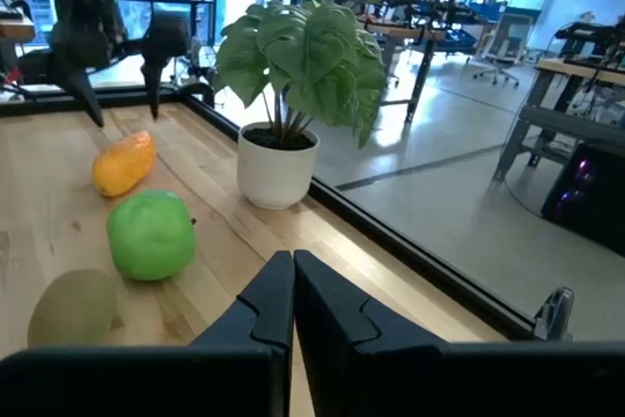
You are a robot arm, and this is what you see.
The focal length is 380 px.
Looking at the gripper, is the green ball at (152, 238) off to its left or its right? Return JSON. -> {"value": "left"}
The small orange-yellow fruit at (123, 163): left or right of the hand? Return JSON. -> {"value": "left"}
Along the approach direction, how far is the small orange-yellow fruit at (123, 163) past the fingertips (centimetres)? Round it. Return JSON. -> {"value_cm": 33}
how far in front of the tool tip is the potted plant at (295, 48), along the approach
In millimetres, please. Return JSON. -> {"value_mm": 249}
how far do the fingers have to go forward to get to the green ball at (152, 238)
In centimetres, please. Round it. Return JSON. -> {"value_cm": 17}
